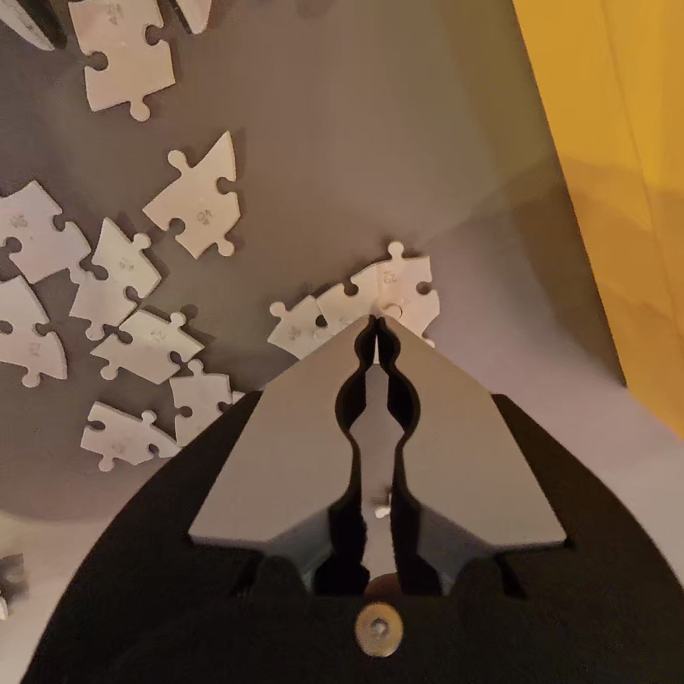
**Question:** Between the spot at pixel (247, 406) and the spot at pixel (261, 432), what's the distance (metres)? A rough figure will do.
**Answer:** 0.01 metres

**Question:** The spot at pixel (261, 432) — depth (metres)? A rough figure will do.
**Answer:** 0.08 metres

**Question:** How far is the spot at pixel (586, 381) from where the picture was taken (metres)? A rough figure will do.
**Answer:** 0.16 metres

